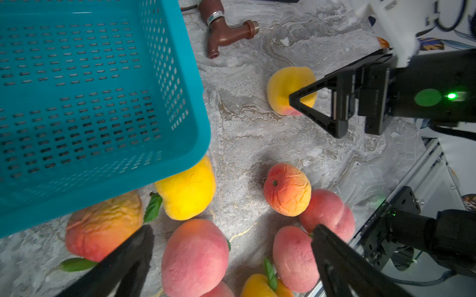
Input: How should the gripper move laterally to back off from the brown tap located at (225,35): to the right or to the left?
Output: right
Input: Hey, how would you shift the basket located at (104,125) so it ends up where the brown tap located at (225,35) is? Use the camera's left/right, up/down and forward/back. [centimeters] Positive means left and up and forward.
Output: [-15.5, 14.0, 5.1]
